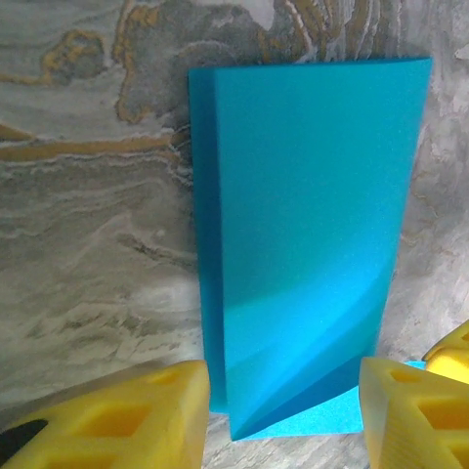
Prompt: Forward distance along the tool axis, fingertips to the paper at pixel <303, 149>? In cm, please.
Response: 2.6 centimeters

